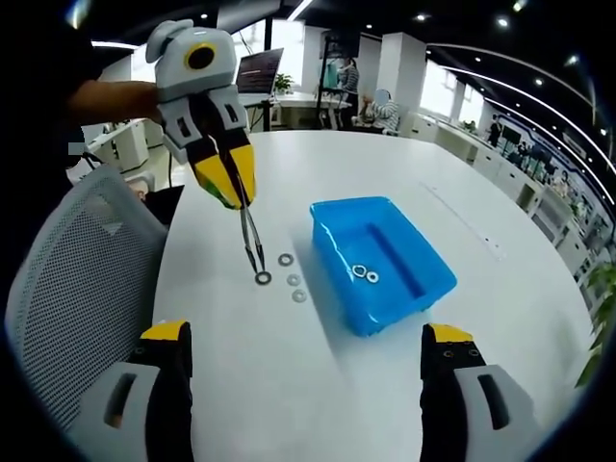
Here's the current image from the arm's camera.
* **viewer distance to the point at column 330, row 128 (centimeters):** 217
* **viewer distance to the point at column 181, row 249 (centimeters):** 25
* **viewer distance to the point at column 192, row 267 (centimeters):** 23
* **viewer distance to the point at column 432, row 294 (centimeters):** 17
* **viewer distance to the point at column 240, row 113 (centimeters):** 16
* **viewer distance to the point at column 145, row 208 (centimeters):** 24
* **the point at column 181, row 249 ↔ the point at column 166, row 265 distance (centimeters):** 3
